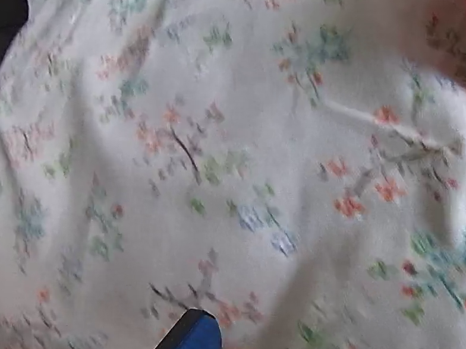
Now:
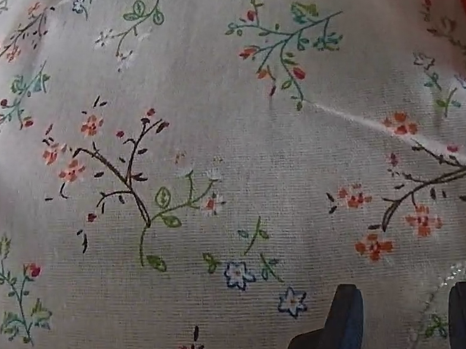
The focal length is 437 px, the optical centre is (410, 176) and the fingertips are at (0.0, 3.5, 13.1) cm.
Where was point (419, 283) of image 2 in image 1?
[378, 236]
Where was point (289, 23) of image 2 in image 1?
[316, 42]
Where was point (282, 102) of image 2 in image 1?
[302, 99]
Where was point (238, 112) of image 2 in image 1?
[270, 107]
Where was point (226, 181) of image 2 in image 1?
[253, 153]
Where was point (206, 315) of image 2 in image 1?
[223, 244]
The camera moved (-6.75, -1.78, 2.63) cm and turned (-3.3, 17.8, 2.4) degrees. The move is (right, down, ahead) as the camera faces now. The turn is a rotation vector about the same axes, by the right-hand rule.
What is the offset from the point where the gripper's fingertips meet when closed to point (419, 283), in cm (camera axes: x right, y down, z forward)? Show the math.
Match in image 1: (378, 236)
Lens distortion: small
Corrected for the turn = (378, 236) rotated by (3.3, -17.8, -2.4) degrees = (237, 218)
Parallax in x = 237 - 419 = -182 px
Pixels from centre = 237 - 410 = -173 px
Depth = (focal length · move right - pixels from centre · move ahead) / parallax = (437 · (-6.75) - (-173) · 2.63) / (-182) = (-2949.75 - (-454.99)) / (-182) = -2494.76 / (-182) = 13.7 cm
Right of the camera = (x - centre x) · depth / focal length = (419 - 410) · 13.7 / 437 = 0.3 cm
Down from the camera = (y - centre y) · depth / focal length = (283 - 176) · 13.7 / 437 = 3.4 cm
Offset = (right, down, depth) - fingertips = (0.3, 3.4, 13.7) - (0.0, 3.5, 13.1) = (0.3, -0.1, 0.6) cm
Between the fingers? maybe
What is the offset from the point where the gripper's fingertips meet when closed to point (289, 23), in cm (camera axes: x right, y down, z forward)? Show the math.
Match in image 1: (316, 42)
Lens distortion: large, but it has little effect on this depth
Corrected for the turn = (316, 42) rotated by (3.3, -17.8, -2.4) degrees = (147, 2)
Parallax in x = 147 - 289 = -142 px
Pixels from centre = 147 - 410 = -263 px
Depth = (focal length · move right - pixels from centre · move ahead) / parallax = (437 · (-6.75) - (-263) · 2.63) / (-142) = (-2949.75 - (-691.69)) / (-142) = -2258.06 / (-142) = 15.9 cm
Right of the camera ≈ -4.7 cm
Down from the camera ≈ -6.0 cm
Offset = (right, down, depth) - fingertips = (-4.7, -6.0, 15.9) - (0.0, 3.5, 13.1) = (-4.7, -9.5, 2.8) cm
Between the fingers? no
